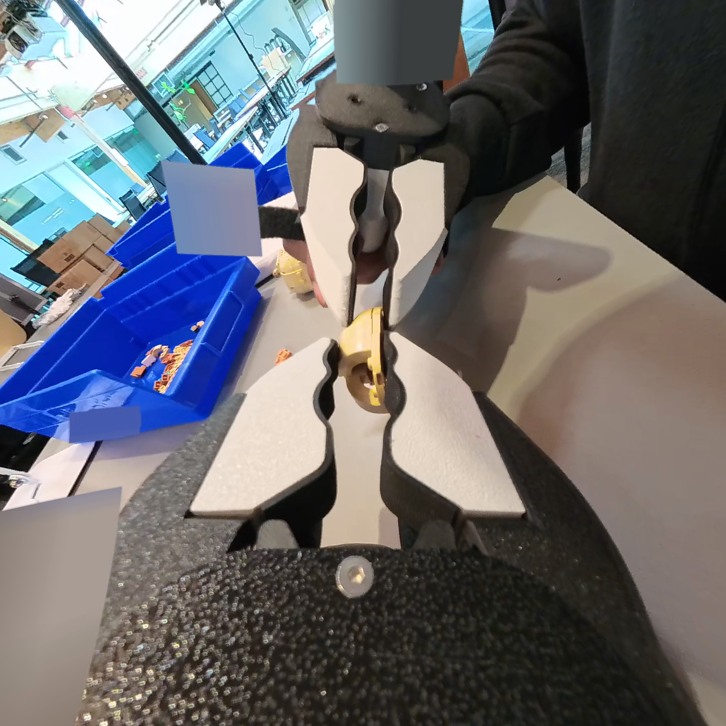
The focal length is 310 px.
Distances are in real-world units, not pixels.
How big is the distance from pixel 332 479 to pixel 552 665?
49mm

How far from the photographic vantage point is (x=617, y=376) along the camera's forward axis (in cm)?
15.3

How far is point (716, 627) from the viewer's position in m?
0.098

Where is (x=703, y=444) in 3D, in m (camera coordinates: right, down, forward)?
(0.135, 0.032, 0.123)

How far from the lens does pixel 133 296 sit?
1.482 ft

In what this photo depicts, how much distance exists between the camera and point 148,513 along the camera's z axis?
0.061m

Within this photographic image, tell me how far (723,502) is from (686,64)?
0.183 metres

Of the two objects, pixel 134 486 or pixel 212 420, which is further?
pixel 134 486

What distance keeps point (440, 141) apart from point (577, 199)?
138 millimetres

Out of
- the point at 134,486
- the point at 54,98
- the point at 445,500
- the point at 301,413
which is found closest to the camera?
the point at 445,500

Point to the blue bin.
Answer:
(111,375)

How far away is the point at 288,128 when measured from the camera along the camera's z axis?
185.7 cm

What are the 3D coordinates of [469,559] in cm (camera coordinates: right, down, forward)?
(1.8, 3.2, 5.1)

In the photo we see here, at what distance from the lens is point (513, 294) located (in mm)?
213

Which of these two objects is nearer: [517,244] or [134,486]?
[517,244]

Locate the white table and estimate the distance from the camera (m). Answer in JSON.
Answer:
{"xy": [591, 355], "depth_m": 0.164}

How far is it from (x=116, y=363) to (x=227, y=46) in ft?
22.125

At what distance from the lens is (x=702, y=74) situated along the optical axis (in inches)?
5.24

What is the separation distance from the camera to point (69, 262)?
2.107m
